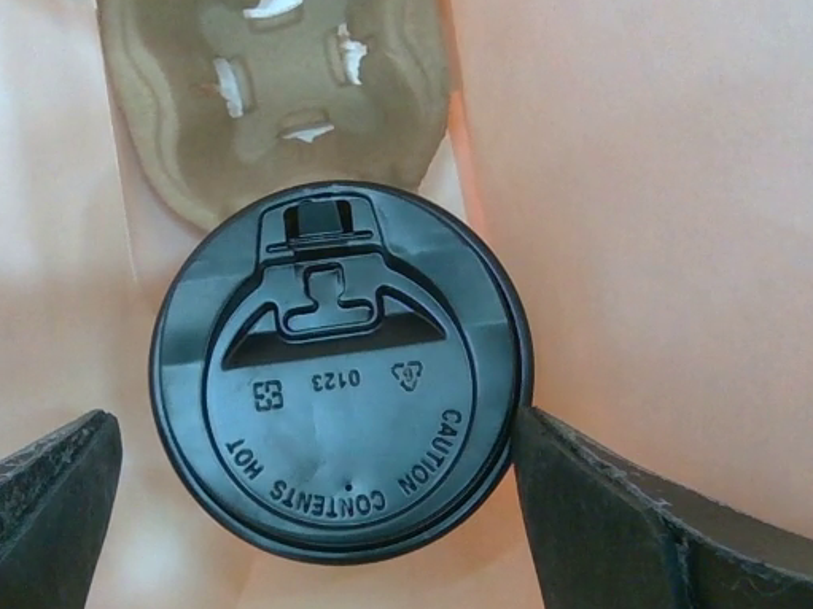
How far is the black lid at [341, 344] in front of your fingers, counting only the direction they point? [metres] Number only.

0.008

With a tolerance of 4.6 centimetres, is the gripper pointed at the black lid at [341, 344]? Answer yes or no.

Yes

